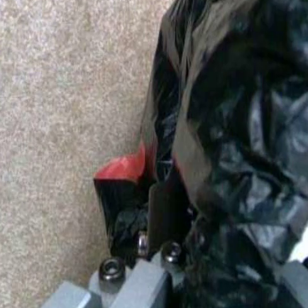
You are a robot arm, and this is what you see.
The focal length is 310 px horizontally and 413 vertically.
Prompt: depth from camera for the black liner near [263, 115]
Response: approximately 6.1 centimeters

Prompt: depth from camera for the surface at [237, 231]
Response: approximately 6.4 centimeters

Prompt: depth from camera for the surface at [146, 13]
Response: approximately 39.8 centimeters

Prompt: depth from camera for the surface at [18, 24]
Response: approximately 35.4 centimeters

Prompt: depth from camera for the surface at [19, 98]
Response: approximately 33.0 centimeters

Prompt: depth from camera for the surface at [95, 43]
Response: approximately 37.0 centimeters

